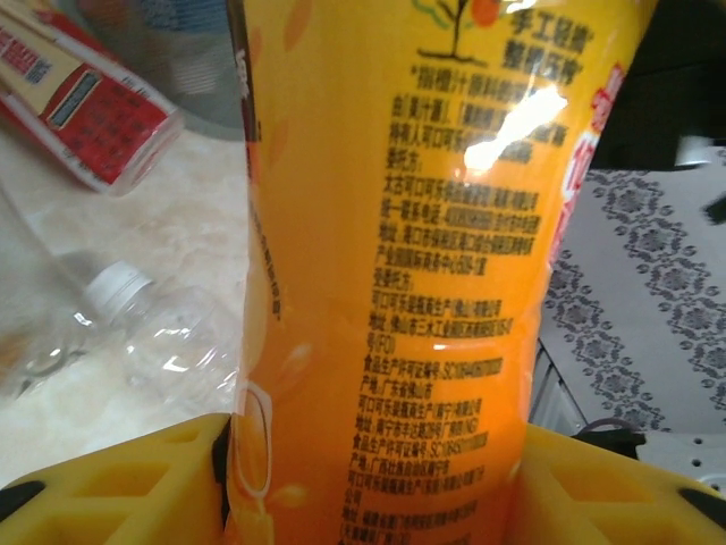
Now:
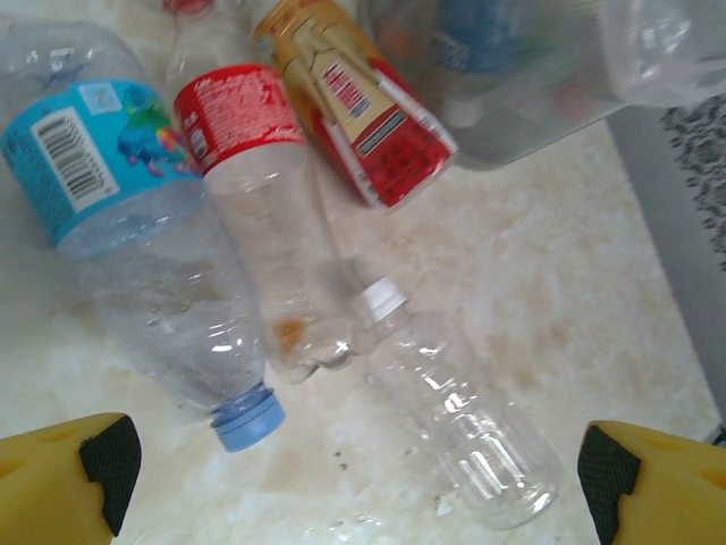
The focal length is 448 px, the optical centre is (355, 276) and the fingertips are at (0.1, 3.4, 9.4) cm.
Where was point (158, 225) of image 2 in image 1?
out of view
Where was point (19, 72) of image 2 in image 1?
out of view
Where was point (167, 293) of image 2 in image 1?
out of view
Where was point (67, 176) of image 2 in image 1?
out of view
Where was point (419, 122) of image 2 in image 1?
[119, 82]
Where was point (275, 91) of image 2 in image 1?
out of view
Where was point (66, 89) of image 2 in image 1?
out of view
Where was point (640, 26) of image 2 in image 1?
out of view
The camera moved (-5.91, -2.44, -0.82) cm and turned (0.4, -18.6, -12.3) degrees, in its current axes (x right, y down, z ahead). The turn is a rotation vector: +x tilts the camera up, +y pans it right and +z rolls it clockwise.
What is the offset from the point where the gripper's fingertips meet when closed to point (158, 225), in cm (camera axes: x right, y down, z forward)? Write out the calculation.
Match in image 1: out of view, so can't triangulate
Depth ≈ 18.2 cm
Right of the camera = (x − centre x) × depth ÷ focal length = (158 − 355) × 18.2 ÷ 448 = -8.0 cm
Down from the camera = (y − centre y) × depth ÷ focal length = (225 − 276) × 18.2 ÷ 448 = -2.1 cm
From the fingertips = (right, down, depth) − fingertips = (-8.0, -2.1, 18.2) − (0.1, 3.4, 9.4) = (-8.1, -5.5, 8.8) cm
Would closing now pinch that exact spot? no
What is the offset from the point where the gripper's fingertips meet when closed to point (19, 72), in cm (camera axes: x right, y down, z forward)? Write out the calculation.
Match in image 1: out of view, so can't triangulate
Depth ≈ 18.3 cm
Right of the camera ≈ -13.9 cm
Down from the camera ≈ -8.5 cm
From the fingertips = (right, down, depth) − fingertips = (-13.9, -8.5, 18.3) − (0.1, 3.4, 9.4) = (-14.0, -11.9, 8.9) cm
Would closing now pinch that exact spot? no
